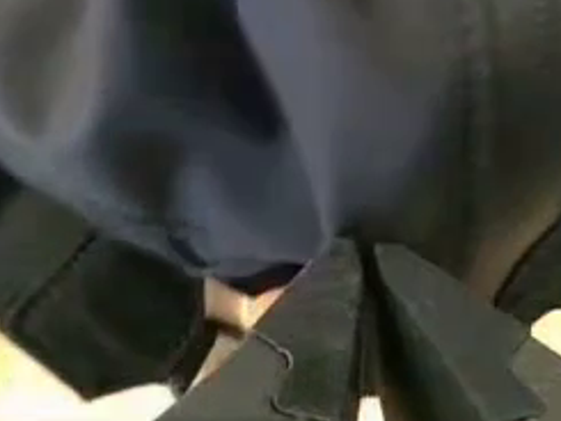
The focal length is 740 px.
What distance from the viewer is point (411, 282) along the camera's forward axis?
0.296 feet

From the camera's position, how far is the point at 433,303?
8.4 centimetres

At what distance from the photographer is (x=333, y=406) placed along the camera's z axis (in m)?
0.062

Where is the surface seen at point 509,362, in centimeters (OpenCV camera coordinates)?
(2.1, 1.4, 7.0)

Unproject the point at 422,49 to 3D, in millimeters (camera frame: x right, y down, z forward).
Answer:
(20, -23, 103)

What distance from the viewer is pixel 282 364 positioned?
0.069 meters

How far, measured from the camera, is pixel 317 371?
6.7 cm

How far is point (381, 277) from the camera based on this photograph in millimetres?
93

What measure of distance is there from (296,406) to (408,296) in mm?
29

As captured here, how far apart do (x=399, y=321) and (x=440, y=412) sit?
0.014 metres

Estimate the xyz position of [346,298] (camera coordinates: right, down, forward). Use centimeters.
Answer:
(0.8, 1.0, 8.5)

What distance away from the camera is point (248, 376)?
6.7cm

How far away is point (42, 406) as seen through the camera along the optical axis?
183mm

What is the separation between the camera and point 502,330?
0.077m
